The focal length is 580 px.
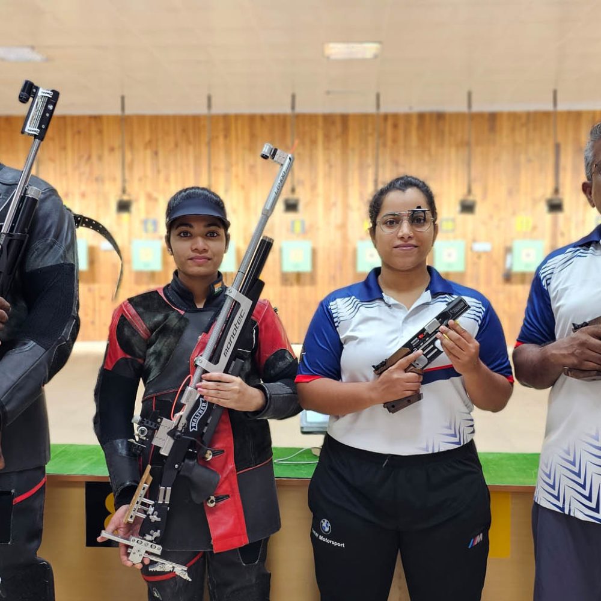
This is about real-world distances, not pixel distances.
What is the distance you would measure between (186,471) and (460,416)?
68cm

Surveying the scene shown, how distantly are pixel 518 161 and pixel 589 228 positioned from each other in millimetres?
1319

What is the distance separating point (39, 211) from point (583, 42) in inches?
214

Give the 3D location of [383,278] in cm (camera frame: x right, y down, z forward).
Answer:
(22, -6, 155)

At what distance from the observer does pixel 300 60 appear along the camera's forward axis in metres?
5.73

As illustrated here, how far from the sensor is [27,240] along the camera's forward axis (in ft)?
4.50

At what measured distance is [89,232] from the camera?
828cm

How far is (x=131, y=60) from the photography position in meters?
5.73

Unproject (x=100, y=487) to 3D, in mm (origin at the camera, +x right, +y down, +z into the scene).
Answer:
(-669, 624, 1939)

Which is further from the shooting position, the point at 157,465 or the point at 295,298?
the point at 295,298

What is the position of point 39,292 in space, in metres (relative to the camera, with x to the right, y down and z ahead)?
(-0.62, -0.02, 1.38)

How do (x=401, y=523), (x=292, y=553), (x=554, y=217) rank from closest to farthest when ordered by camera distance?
1. (x=401, y=523)
2. (x=292, y=553)
3. (x=554, y=217)

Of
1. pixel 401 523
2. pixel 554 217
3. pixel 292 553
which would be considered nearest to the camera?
pixel 401 523

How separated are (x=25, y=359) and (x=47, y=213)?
0.35m

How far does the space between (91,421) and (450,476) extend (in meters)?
3.77

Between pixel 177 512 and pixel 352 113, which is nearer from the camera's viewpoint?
pixel 177 512

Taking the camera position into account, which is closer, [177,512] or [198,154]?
[177,512]

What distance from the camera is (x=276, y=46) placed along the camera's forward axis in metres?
5.34

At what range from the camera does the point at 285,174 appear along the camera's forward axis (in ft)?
4.71

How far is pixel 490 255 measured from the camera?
26.1ft

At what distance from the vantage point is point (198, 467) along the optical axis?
1.39m

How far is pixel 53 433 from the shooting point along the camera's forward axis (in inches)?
168

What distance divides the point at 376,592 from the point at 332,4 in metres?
4.25
